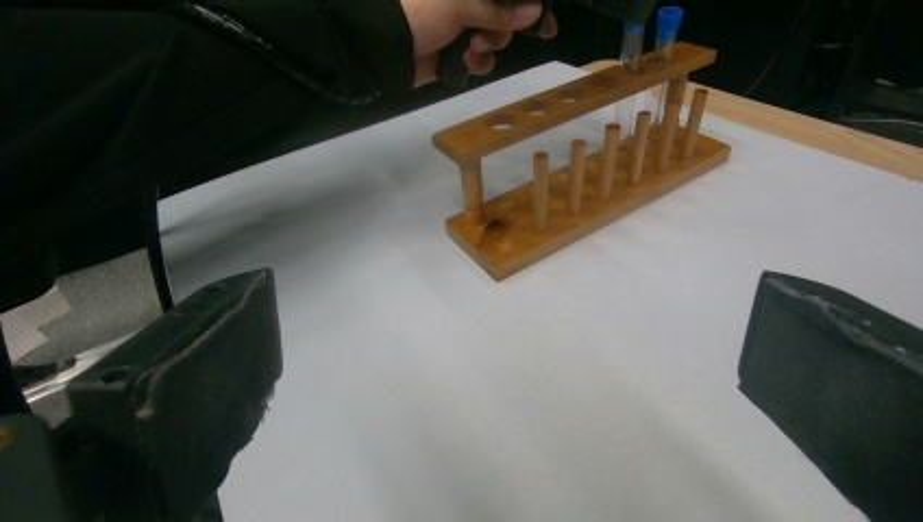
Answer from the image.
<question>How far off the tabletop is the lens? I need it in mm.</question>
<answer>roughly 220 millimeters</answer>
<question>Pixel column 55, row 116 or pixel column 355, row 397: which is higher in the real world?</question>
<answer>pixel column 55, row 116</answer>
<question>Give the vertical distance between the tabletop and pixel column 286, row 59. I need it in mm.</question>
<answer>roughly 139 millimeters</answer>
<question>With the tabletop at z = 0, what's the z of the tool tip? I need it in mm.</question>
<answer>roughly 140 millimeters</answer>
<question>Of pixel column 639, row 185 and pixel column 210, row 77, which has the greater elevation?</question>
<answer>pixel column 210, row 77</answer>
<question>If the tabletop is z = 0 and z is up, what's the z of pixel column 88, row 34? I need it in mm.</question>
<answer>roughly 172 millimeters</answer>
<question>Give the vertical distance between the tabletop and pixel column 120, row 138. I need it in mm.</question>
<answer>roughly 124 millimeters</answer>
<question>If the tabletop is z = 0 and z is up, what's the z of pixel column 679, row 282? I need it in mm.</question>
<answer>roughly 0 millimeters</answer>
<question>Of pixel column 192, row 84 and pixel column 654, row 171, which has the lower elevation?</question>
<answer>pixel column 654, row 171</answer>
